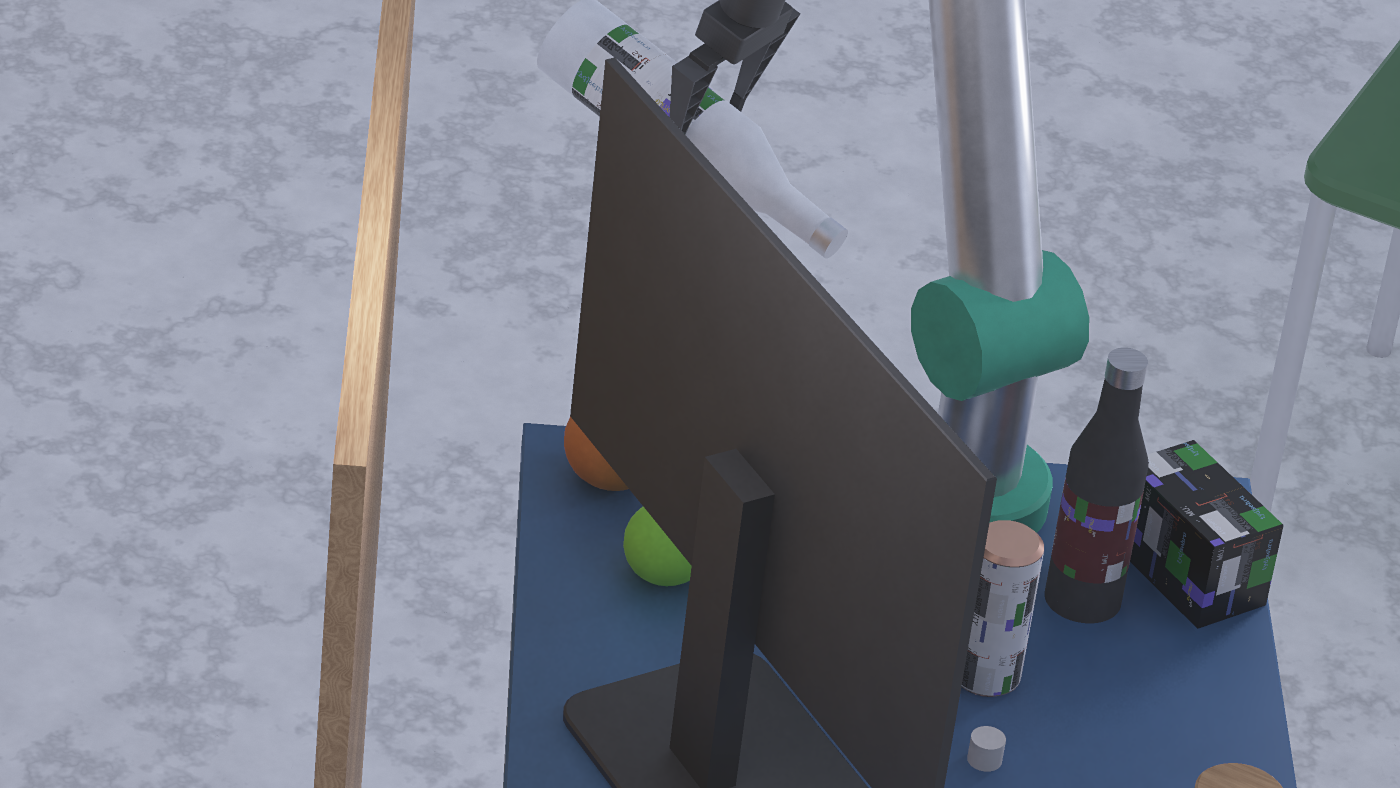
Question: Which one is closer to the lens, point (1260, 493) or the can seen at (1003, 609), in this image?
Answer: the can seen at (1003, 609)

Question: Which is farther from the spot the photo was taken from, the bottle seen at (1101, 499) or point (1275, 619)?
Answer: point (1275, 619)

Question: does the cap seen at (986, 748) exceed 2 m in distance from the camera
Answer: yes

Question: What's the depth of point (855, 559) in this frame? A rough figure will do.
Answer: 3.1 m

